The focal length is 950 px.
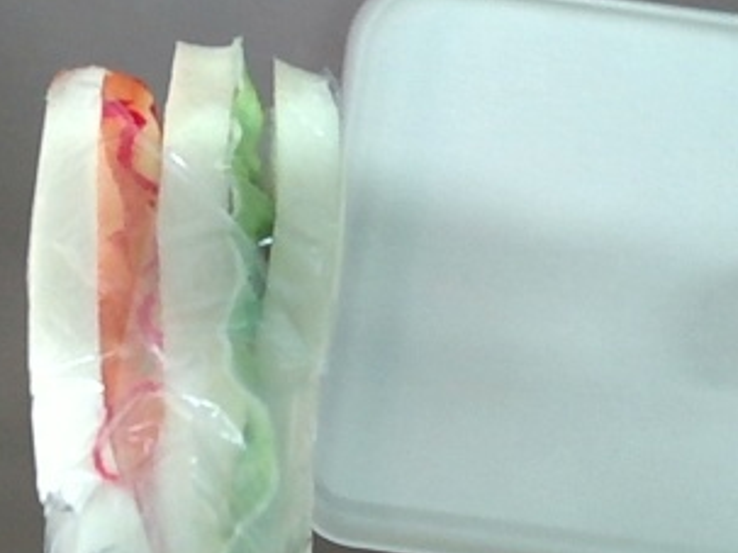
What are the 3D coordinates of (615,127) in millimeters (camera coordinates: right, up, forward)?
(106, 65, 423)

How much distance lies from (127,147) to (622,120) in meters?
0.316

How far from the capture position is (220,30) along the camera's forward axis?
40.3 cm

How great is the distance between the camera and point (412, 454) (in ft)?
1.493

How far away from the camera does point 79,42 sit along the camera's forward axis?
399 millimetres

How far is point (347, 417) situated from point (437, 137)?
0.447ft

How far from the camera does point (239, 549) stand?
0.118 meters

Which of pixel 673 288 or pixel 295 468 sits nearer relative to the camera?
pixel 295 468

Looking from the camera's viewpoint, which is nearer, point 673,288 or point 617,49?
point 617,49

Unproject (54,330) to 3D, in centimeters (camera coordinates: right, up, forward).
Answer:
(-4.5, -0.8, 13.1)

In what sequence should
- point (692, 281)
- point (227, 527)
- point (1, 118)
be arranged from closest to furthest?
point (227, 527), point (1, 118), point (692, 281)

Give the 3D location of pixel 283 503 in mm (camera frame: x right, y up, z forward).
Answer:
(-12, -30, 128)

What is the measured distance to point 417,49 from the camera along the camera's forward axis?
407mm

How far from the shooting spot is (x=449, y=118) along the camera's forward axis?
0.416 m

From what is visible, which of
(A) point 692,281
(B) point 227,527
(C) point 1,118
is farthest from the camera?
(A) point 692,281

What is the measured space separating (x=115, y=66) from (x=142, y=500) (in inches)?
12.66

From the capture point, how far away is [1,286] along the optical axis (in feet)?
1.391

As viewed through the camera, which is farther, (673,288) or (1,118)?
(673,288)

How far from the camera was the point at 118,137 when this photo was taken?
14.8 cm

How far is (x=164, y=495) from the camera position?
0.117 m

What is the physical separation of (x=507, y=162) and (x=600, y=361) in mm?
103

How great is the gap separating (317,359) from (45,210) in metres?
0.048
